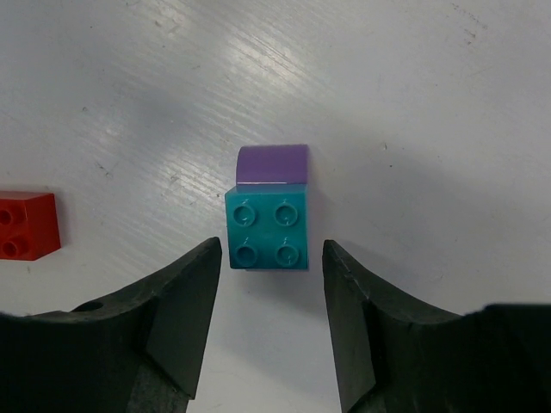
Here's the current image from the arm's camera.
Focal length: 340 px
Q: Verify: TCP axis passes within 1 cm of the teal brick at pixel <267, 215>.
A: no
